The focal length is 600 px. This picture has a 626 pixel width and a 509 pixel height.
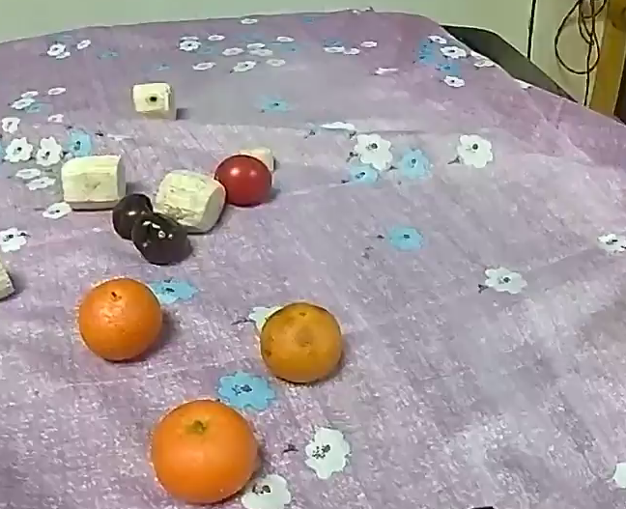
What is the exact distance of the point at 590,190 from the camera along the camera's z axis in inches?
12.60

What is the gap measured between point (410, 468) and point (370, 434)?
0.065 ft

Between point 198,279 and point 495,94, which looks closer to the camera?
point 198,279

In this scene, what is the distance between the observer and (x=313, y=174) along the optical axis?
35.5cm

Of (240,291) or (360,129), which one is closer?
(240,291)

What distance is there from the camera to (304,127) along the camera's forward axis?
0.40m

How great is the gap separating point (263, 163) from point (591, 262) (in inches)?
7.16

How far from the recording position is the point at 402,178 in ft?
1.15

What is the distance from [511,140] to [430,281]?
0.13m

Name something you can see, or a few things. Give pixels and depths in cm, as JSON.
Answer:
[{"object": "red fruit", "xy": [244, 180], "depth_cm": 31.6}, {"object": "purple flowered cloth", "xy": [542, 337], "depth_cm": 24.6}]

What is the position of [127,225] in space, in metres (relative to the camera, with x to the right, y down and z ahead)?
(-0.093, -0.016, 0.291)

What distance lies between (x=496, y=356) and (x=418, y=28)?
0.44 m

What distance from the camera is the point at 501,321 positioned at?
253 mm

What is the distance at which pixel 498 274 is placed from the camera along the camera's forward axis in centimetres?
27.9

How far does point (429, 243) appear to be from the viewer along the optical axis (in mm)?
301

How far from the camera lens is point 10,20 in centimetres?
117.4

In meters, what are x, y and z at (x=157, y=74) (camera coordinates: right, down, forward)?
(-0.135, -0.167, 0.516)
